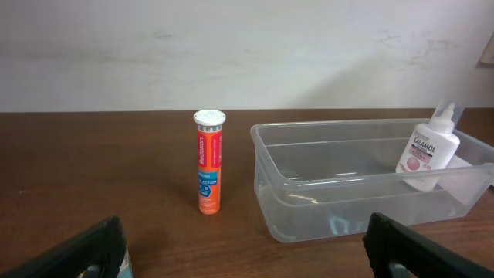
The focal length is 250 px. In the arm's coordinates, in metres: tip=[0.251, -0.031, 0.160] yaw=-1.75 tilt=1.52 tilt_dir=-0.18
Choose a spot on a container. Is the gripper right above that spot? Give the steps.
Container: at (328, 181)
Where the gripper would land: below the picture
Error right in the picture ~ 0.088 m
Error up in the picture ~ 0.135 m
Picture right, in the arm's axes = (cos(yaw), sin(yaw)) = (cos(-1.75), sin(-1.75)) = (-0.178, -0.984)
Picture up, in the arm's axes = (-sin(yaw), cos(yaw)) = (0.984, -0.178)
Move = error right * picture right + error up * picture up = 0.088 * (-0.178, -0.984) + 0.135 * (0.984, -0.178) = (0.117, -0.111) m
Goal = tip + move = (0.251, -0.031) + (0.117, -0.111) = (0.368, -0.142) m
Length of the move = sqrt(0.117**2 + (-0.111)**2) = 0.161 m
Lined up (within 0.02 m)? 0.161 >= 0.02, so no
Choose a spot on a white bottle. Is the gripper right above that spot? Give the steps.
White bottle: at (433, 144)
Where the gripper would land: below the picture
Error right in the picture ~ 0.282 m
Error up in the picture ~ 0.252 m
Picture right, in the arm's axes = (cos(yaw), sin(yaw)) = (cos(-1.75), sin(-1.75)) = (-0.178, -0.984)
Picture up, in the arm's axes = (-sin(yaw), cos(yaw)) = (0.984, -0.178)
Move = error right * picture right + error up * picture up = 0.282 * (-0.178, -0.984) + 0.252 * (0.984, -0.178) = (0.198, -0.322) m
Goal = tip + move = (0.251, -0.031) + (0.198, -0.322) = (0.449, -0.353) m
Length of the move = sqrt(0.198**2 + (-0.322)**2) = 0.378 m
Lined up (within 0.02 m)? 0.378 >= 0.02, so no
